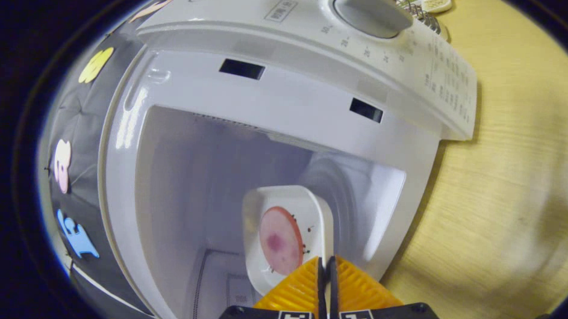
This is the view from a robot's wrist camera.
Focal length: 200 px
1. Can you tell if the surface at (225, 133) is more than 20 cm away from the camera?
Yes
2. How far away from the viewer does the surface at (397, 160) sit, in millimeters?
About 113 mm
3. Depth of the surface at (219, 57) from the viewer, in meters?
About 0.089 m
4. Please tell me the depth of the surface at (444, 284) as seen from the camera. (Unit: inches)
About 2.8 in
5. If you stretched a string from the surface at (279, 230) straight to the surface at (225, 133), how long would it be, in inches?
About 11.8 in
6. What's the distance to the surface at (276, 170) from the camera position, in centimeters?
About 44.3 cm
